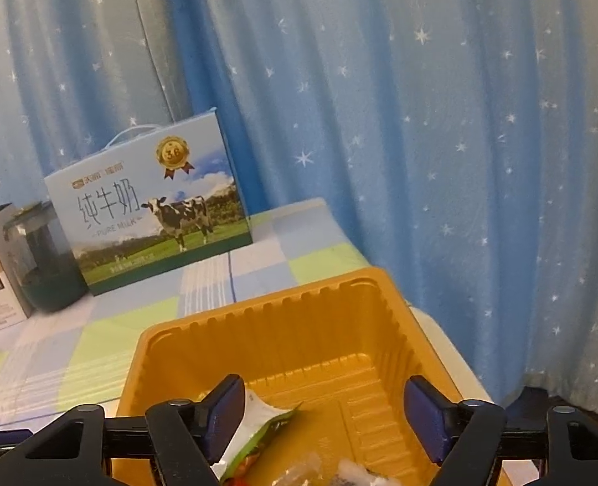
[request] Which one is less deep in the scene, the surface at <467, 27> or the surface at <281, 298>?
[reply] The surface at <281, 298>.
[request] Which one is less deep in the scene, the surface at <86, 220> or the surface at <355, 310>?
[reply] The surface at <355, 310>.
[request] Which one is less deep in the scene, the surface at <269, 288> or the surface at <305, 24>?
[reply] The surface at <269, 288>.
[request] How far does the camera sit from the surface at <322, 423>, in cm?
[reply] 29 centimetres.
